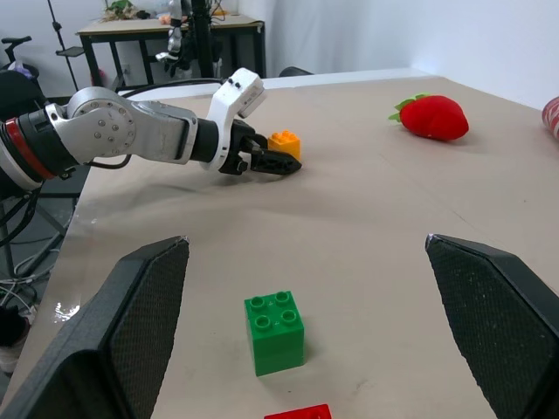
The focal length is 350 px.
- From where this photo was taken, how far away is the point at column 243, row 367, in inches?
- 8.4 inches
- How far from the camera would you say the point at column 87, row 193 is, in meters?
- 0.405 meters
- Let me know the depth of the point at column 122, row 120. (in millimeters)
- 314 millimeters
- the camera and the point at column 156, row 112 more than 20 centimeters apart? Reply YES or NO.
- YES
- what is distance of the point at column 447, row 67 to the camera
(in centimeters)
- 81.8 centimeters
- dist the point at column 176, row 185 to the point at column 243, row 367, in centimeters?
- 25.6 centimeters
